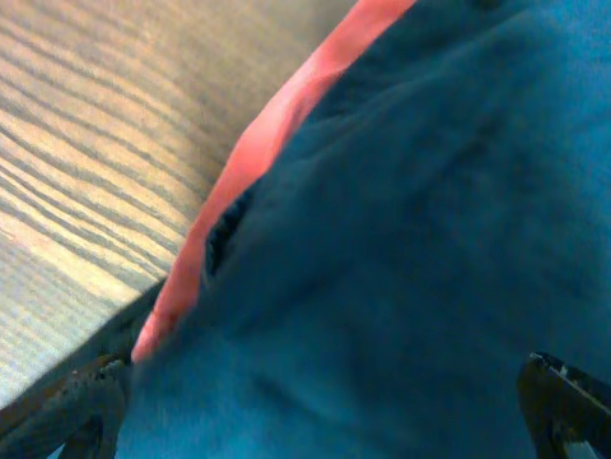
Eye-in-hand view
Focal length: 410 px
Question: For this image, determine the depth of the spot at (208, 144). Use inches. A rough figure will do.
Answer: 7

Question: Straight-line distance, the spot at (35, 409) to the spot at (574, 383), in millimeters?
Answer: 96

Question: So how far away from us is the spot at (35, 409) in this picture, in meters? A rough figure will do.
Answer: 0.07

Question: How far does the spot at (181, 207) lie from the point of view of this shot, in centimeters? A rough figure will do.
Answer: 18

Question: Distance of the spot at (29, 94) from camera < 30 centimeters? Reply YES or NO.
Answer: YES

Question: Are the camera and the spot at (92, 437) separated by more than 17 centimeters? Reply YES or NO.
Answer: NO

